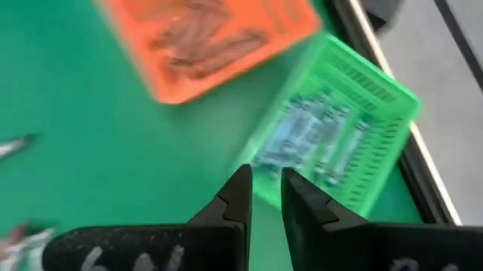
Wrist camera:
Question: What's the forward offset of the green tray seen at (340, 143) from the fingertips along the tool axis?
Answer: Still 13.9cm.

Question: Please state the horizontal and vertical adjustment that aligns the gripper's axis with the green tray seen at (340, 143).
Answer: It's 9.0cm to the right and 4.0cm down in the gripper's frame.

